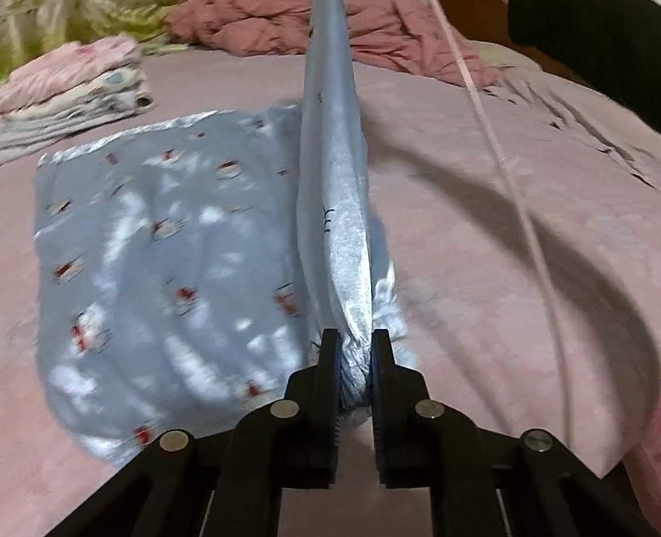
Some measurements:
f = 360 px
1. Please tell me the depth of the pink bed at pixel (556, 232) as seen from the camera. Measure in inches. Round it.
12in
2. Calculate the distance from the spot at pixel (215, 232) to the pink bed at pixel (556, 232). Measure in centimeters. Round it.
31cm
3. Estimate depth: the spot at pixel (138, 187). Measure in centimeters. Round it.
27cm
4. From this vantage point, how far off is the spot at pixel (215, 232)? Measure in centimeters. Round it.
24cm
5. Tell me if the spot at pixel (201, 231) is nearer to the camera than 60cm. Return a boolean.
True
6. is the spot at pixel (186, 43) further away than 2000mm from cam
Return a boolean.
False
